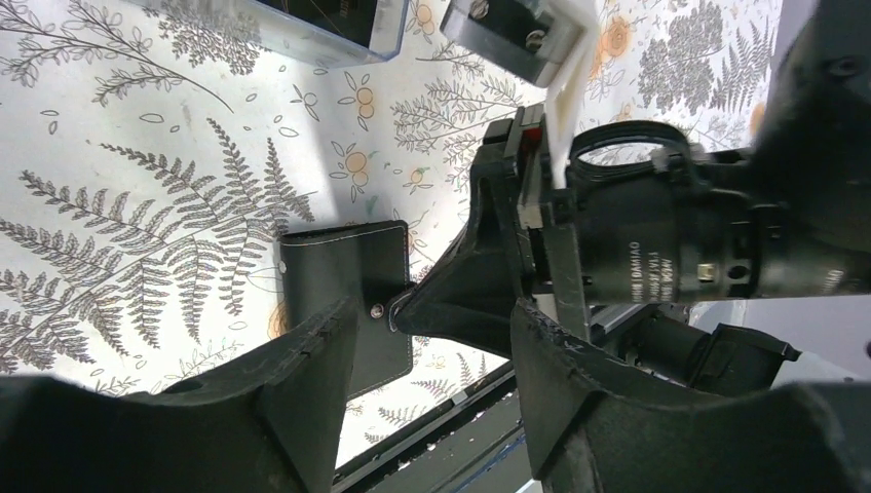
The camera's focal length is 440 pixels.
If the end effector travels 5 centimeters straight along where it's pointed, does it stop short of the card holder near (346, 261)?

yes

